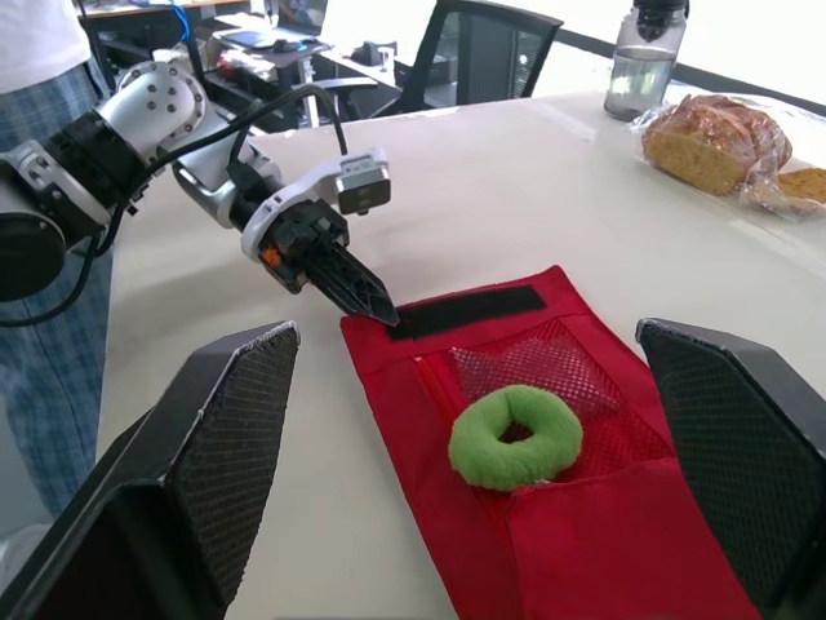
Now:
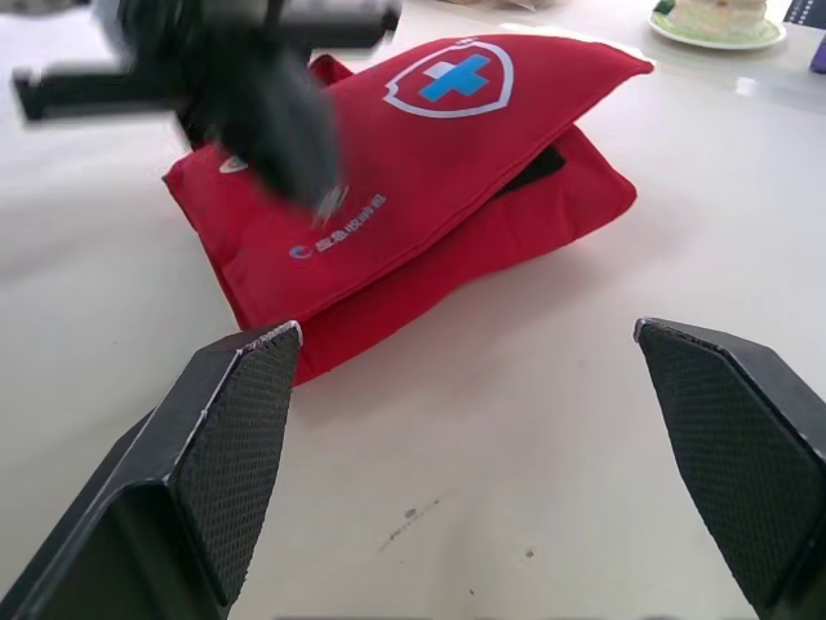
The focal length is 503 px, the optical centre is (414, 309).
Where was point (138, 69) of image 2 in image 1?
moved
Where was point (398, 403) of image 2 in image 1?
out of view
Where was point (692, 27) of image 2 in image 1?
out of view
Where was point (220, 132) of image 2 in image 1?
moved
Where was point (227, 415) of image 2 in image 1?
on the gripper
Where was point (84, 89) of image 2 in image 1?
moved
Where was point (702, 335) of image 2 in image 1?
on the gripper
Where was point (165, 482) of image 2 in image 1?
on the gripper
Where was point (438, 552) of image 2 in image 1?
out of view
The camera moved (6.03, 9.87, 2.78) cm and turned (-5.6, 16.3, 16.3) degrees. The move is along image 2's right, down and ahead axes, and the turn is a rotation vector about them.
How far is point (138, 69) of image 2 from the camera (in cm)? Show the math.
Match in image 1: it moved, so can't triangulate
Estimated depth ≈ 16.1 cm
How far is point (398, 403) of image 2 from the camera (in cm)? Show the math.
Match in image 1: out of view, so can't triangulate
Estimated depth ≈ 19.2 cm
